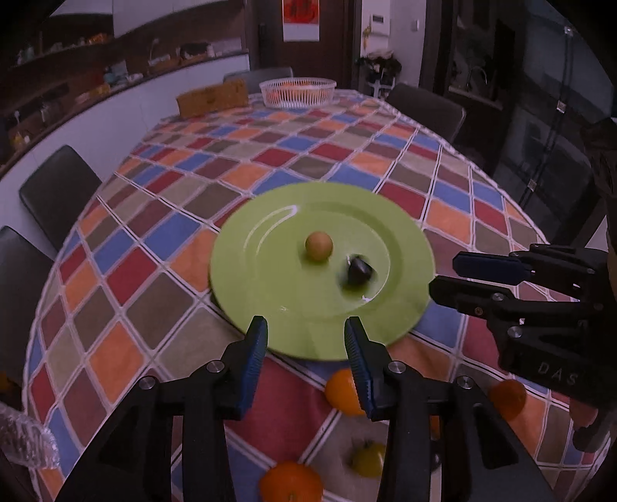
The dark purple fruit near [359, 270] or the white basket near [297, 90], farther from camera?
The white basket is the farther one.
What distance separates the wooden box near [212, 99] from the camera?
Roughly 63.3cm.
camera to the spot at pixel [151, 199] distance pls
32.9cm.
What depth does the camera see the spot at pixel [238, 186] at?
33.2cm, roughly.
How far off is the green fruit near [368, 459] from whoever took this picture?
The camera is 10.8cm from the green fruit near [368, 459].
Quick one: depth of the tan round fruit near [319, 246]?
Its depth is about 22.0cm.
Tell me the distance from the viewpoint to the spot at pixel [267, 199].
Maybe 27.6cm.
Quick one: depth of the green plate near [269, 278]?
22.0cm or so.
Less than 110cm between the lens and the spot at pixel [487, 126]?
No.
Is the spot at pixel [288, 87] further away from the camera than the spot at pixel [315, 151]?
Yes.
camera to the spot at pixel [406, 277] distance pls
The camera is 20.8cm from the spot at pixel [406, 277].
